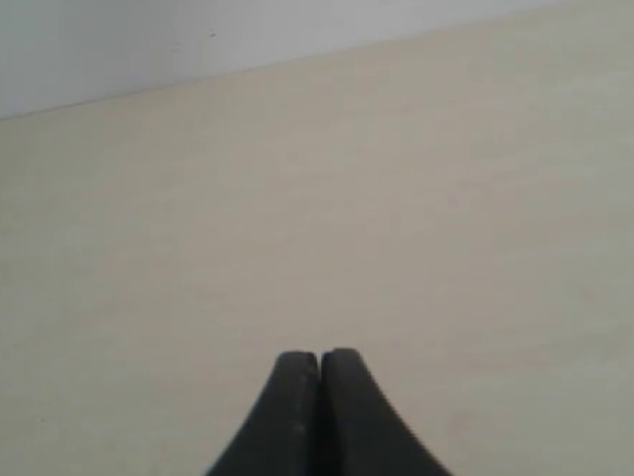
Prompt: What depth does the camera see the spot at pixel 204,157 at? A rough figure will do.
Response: It's roughly 0.59 m from the lens.

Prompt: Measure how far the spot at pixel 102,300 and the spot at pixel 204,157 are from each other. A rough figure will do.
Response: Looks like 0.18 m.

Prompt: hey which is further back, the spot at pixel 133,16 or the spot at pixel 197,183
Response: It would be the spot at pixel 133,16.

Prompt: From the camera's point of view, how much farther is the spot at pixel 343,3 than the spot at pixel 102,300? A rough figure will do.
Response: Close to 0.24 m.

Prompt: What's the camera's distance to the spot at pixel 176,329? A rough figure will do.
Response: Around 0.43 m.

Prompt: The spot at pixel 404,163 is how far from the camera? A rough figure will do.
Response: The depth is 0.52 m.

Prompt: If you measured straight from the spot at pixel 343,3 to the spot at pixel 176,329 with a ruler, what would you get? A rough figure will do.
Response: Around 0.42 m, point to point.

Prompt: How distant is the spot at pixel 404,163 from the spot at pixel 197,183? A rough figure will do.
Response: About 0.17 m.

